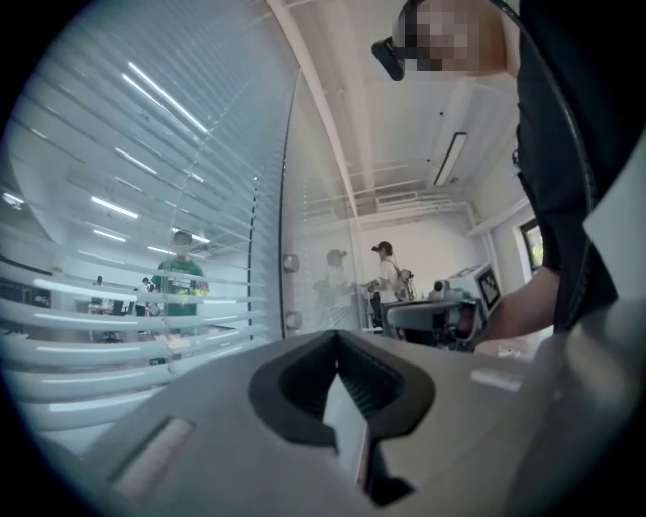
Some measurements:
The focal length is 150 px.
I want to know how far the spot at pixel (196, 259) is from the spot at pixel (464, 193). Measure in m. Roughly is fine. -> 4.47
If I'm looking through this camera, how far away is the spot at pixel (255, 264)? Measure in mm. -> 220
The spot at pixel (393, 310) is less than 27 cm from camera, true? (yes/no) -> yes
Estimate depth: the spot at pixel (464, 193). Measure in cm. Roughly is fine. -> 273
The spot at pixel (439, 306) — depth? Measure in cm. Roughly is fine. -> 15
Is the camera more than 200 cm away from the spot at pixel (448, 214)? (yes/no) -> yes
